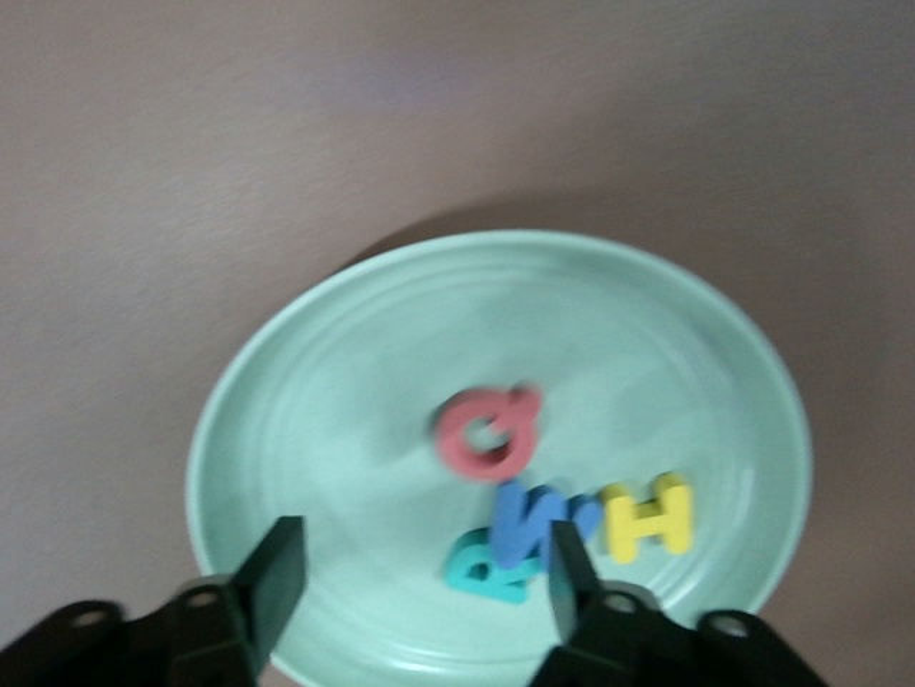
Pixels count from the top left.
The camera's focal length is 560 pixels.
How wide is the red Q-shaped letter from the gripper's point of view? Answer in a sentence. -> Width-wise, the red Q-shaped letter comes in at 3.3 cm.
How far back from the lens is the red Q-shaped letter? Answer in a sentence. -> The red Q-shaped letter appears at a camera distance of 18.3 cm.
